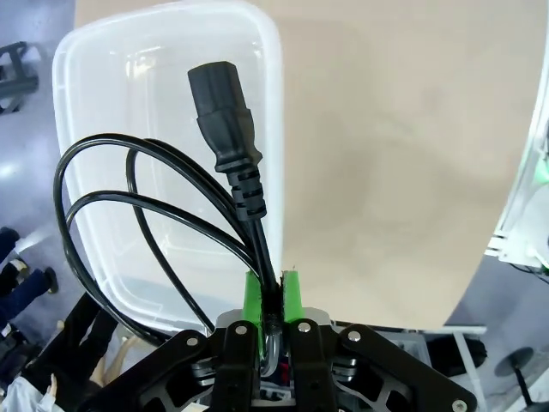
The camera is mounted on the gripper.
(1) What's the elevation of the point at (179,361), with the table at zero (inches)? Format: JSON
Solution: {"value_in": 11.2}
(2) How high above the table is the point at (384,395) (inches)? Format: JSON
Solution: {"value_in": 11.2}
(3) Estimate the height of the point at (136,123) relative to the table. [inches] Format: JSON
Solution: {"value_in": 0.7}
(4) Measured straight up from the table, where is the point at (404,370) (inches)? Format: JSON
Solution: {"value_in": 11.1}
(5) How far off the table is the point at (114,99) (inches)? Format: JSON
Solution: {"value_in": 1.4}
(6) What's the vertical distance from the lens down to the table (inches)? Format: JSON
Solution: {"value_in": 13.3}
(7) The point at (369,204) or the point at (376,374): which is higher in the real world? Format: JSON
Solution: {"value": "point at (376,374)"}
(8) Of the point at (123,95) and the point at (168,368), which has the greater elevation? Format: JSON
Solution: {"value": "point at (168,368)"}
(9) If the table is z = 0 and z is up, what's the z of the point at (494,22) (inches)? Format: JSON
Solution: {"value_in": 0.0}
